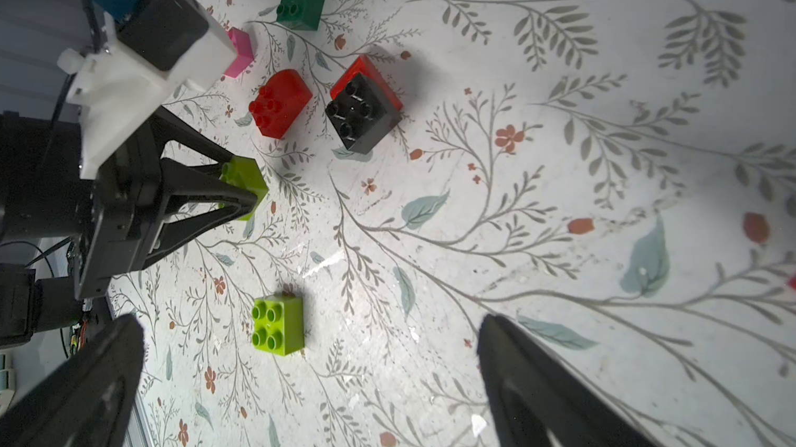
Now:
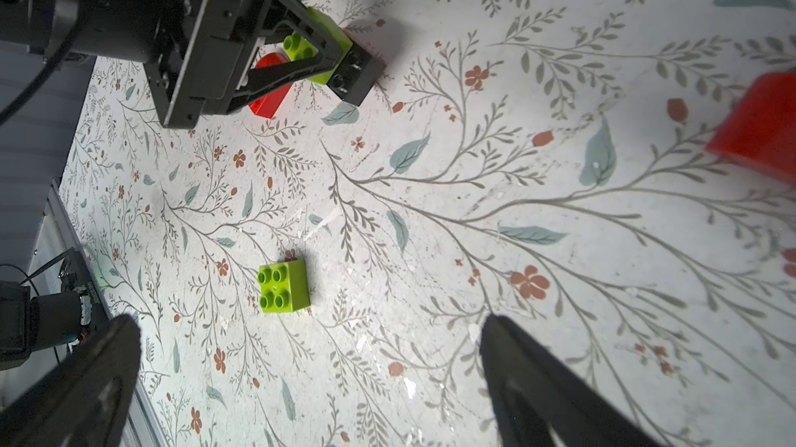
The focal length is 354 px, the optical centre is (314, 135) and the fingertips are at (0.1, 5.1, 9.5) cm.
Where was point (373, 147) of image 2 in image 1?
[385, 193]
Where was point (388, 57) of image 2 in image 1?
[411, 96]
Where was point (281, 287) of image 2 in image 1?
[275, 327]
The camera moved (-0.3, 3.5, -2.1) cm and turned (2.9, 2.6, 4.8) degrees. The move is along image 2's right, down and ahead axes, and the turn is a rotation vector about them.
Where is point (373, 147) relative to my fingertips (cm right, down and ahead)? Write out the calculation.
Same point in image 1: (385, 193)
Lens distortion: small
Without the rotation = (385, 193) rotated by (-2.9, -2.6, -4.8) degrees = (374, 205)
Disparity in y = 205 - 147 = 58 px
Pixels from centre = 205 - 135 = 70 px
Depth = (focal length · move down - pixels from centre · move ahead) / disparity = (354 · 3.5 - 70 · (-2.1)) / 58 = (1239 - (-147)) / 58 = 1386 / 58 = 23.9 cm
Right of the camera = (x - centre x) · depth / focal length = (373 - 314) · 23.9 / 354 = 4.0 cm
Down from the camera = (y - centre y) · depth / focal length = (147 - 135) · 23.9 / 354 = 0.8 cm
From the fingertips = (right, down, depth) - fingertips = (4.0, 0.8, 23.9) - (0.1, 5.1, 9.5) = (3.9, -4.3, 14.4) cm
Between the fingers? no
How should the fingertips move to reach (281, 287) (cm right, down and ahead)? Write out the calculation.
Same point in image 1: (275, 327)
Lens distortion: small
Without the rotation = (275, 327) rotated by (-2.9, -2.6, -4.8) degrees = (275, 355)
Disparity in y = 355 - 287 = 68 px
Pixels from centre = 355 - 135 = 220 px
Depth = (focal length · move down - pixels from centre · move ahead) / disparity = (354 · 3.5 - 220 · (-2.1)) / 68 = (1239 - (-462)) / 68 = 1701 / 68 = 25.0 cm
Right of the camera ≈ -2.3 cm
Down from the camera ≈ 10.0 cm
From the fingertips = (right, down, depth) - fingertips = (-2.3, 10.0, 25.0) - (0.1, 5.1, 9.5) = (-2.4, 4.9, 15.5) cm
Between the fingers? no
